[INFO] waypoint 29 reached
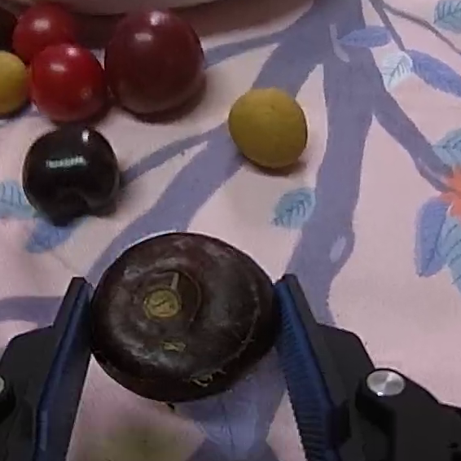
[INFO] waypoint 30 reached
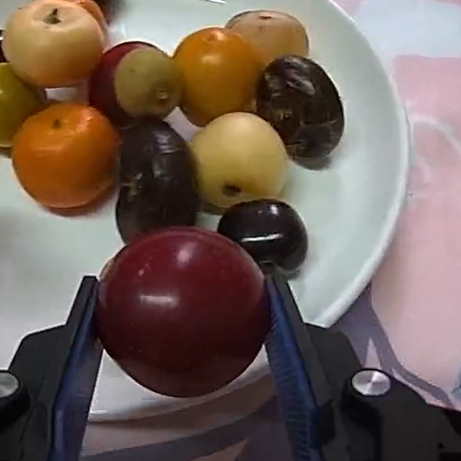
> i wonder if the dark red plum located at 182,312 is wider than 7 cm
No
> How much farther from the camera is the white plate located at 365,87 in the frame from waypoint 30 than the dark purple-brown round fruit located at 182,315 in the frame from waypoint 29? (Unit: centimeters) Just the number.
11.0
